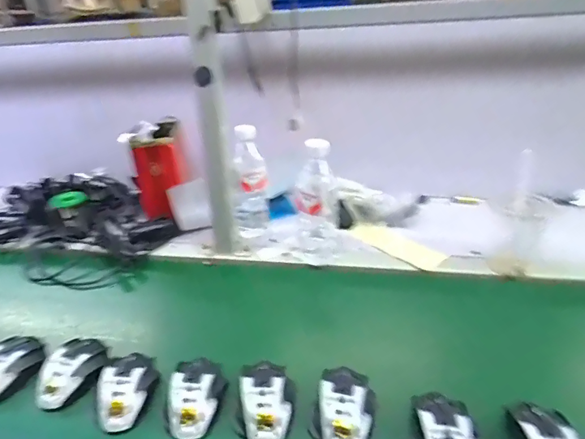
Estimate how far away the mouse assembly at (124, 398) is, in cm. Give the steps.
Edges: (143, 354), (102, 430)
True size ≈ 11.5 cm
Size in pixels = √((143 - 102)² + (430 - 354)²) = 86 px
Focal length ≈ 450 px
Depth = focal length × true size / size in pixels = 450 × 11.5 / 86 = 60.2 cm
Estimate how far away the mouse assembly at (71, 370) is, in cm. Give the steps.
Edges: (100, 340), (37, 406)
True size ≈ 12.9 cm
Size in pixels = √((100 - 37)² + (406 - 340)²) = 91 px
Depth = focal length × true size / size in pixels = 450 × 12.9 / 91 = 63.8 cm
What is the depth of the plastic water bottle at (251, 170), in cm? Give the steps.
Edges: (248, 124), (252, 229)
True size ≈ 20.4 cm
Size in pixels = √((252 - 248)² + (229 - 124)²) = 105 px
Depth = focal length × true size / size in pixels = 450 × 20.4 / 105 = 87.4 cm
